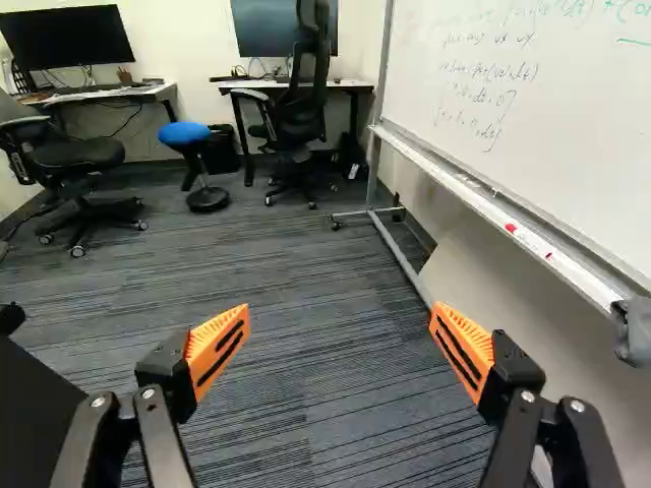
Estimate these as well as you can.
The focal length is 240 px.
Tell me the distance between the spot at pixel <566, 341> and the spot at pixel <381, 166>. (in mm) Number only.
1756
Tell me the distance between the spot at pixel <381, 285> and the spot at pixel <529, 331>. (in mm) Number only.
671
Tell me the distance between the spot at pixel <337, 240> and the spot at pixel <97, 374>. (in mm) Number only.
1316
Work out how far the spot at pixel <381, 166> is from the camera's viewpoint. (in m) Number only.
2.075
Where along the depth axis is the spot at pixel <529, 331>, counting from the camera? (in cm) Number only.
75.3
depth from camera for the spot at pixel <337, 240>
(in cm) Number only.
161.9
